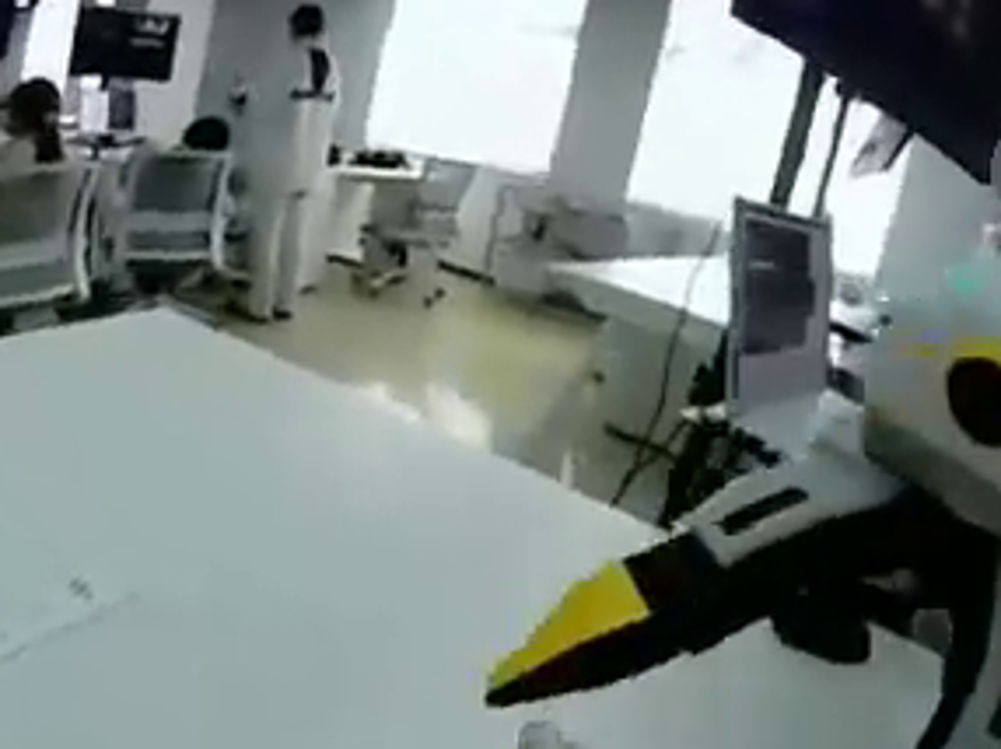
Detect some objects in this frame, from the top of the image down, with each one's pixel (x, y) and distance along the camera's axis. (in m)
1. computer monitor: [110, 43], 2.658 m
2. white office chair: [407, 229], 4.458 m
3. white office chair: [169, 229], 2.799 m
4. white desk: [666, 320], 2.098 m

